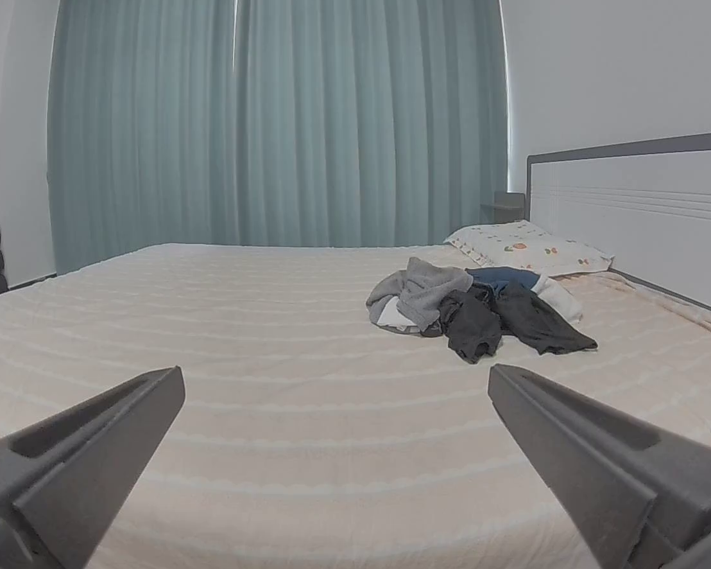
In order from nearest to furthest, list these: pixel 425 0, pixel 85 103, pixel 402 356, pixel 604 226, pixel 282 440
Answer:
1. pixel 282 440
2. pixel 402 356
3. pixel 604 226
4. pixel 425 0
5. pixel 85 103

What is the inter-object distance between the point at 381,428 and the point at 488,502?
17.4 cm

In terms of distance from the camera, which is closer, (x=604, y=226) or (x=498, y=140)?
(x=604, y=226)

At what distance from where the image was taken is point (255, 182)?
1890 mm

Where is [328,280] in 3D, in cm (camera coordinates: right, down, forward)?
(-9.2, -1.1, 113.0)

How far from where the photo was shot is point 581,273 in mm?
1042

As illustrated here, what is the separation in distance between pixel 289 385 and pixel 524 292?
0.55m

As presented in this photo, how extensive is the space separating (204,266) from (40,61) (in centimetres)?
237.9

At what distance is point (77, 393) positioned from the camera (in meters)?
0.45

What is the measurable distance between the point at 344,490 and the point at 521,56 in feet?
6.66

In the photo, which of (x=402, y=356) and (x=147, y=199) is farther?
(x=147, y=199)

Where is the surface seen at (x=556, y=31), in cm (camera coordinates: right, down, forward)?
(94.0, -107.1, 108.6)

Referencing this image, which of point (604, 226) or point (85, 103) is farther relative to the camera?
point (85, 103)

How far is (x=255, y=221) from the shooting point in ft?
6.45

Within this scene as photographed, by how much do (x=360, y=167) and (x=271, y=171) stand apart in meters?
0.54

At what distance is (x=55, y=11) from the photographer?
143.1cm

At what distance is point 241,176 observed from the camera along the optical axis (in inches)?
73.85

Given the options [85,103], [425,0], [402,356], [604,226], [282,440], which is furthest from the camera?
[85,103]

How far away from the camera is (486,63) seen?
1662mm

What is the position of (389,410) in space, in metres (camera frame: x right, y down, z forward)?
(0.052, 0.191, 0.505)

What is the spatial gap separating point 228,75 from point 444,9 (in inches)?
55.89

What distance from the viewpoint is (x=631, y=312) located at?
2.456ft

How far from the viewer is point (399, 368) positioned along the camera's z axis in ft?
2.02
